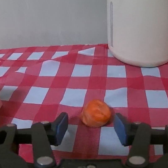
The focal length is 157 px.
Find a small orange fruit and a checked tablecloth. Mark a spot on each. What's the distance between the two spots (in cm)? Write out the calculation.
Small orange fruit: pixel (95, 113), depth: about 15.5 cm
Checked tablecloth: pixel (158, 96), depth: about 19.2 cm
Difference in the image plane: about 8.5 cm
Depth difference = 19.2 - 15.5 = 3.7 cm
Total distance = sqrt(difference in the image plane^2 + depth difference^2) = sqrt(8.5^2 + 3.7^2) = 9.3 cm
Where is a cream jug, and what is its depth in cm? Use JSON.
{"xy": [143, 8], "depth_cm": 19.4}
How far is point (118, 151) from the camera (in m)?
0.137
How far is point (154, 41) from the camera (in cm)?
22.0
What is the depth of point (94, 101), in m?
0.168
